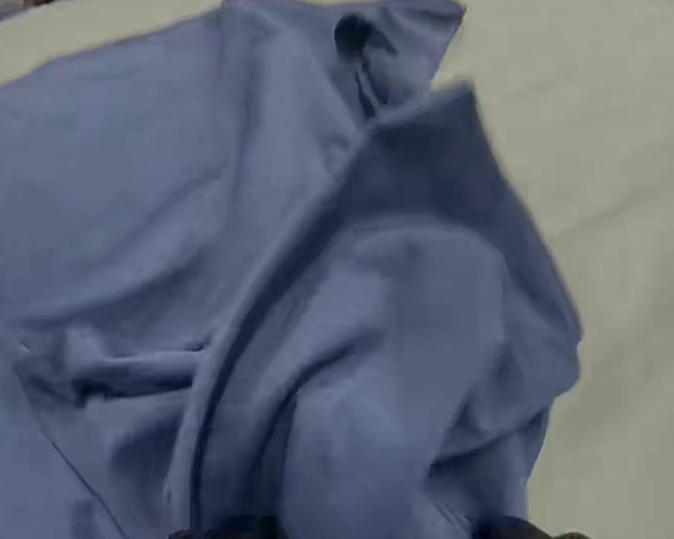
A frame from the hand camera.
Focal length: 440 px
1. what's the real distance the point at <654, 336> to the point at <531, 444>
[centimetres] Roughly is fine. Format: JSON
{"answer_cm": 7}
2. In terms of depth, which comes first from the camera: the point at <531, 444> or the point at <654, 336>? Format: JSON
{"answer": "point at <531, 444>"}
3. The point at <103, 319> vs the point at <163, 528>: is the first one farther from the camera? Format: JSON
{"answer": true}
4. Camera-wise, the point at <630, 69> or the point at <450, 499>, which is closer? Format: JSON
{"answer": "point at <450, 499>"}
